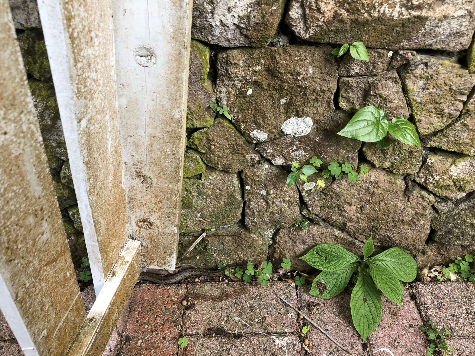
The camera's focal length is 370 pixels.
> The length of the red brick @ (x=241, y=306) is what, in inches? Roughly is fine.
It measures roughly 8 inches.
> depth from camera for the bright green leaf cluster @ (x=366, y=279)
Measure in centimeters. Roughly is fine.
Roughly 71 centimeters.
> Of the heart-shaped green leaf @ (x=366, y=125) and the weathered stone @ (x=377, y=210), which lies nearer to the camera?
The heart-shaped green leaf is nearer the lens.
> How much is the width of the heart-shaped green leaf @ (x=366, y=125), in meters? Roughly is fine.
My estimate is 0.06 meters.
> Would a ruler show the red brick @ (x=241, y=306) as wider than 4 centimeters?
yep
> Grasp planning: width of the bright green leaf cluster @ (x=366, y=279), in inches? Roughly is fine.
Just about 8 inches.
